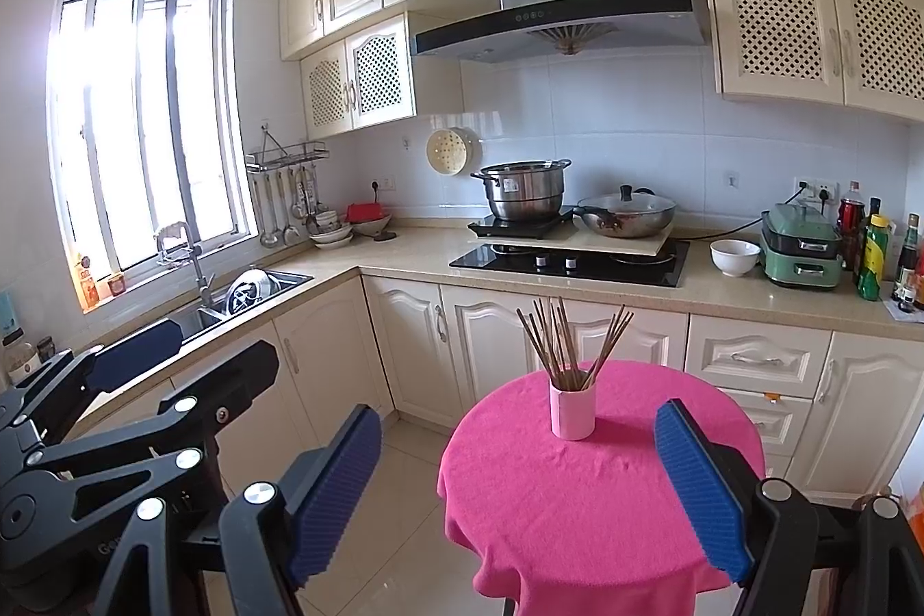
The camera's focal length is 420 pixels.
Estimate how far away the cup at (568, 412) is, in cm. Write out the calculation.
True size ≈ 8.0 cm
Opposite edges: (549, 412), (595, 412)
Size in pixels = 595 - 549 = 46 px
Depth = focal length · true size / size in pixels = 420 · 8.0 / 46 = 73.0 cm
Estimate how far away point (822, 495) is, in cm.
100.3
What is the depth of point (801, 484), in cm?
102.8
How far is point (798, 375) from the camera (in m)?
0.933
